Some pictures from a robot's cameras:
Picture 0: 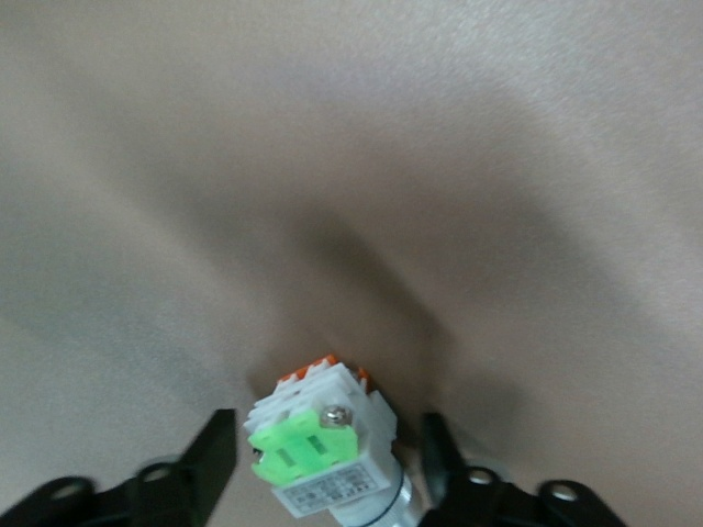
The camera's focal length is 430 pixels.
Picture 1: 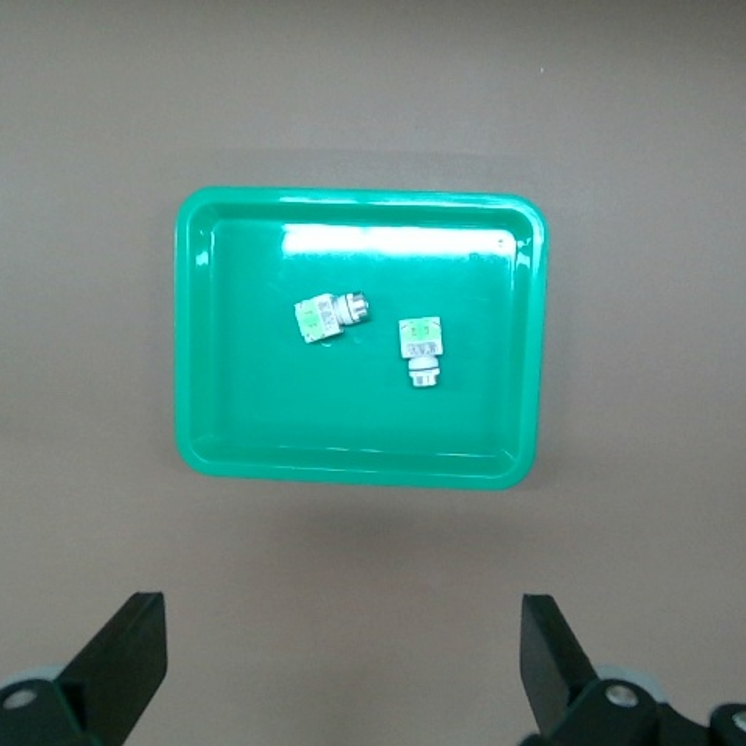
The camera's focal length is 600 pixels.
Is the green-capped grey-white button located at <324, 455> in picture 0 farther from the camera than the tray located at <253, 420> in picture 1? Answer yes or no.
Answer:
no
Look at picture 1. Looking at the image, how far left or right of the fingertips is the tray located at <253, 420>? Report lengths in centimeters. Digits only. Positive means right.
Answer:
-11.6
